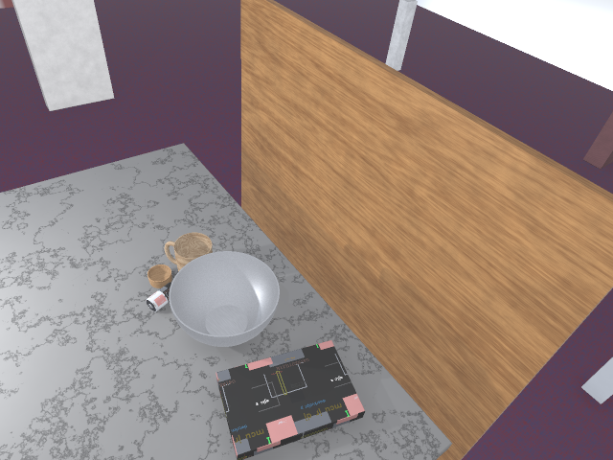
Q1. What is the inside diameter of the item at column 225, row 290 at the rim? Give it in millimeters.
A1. 203 mm

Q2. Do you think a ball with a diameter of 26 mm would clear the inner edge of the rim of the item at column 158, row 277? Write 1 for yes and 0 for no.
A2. 1

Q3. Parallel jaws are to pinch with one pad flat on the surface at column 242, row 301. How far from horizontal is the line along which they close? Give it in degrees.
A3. 47°

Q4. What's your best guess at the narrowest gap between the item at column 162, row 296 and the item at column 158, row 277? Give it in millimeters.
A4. 9 mm

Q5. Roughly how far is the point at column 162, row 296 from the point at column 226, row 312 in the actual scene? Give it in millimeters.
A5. 136 mm

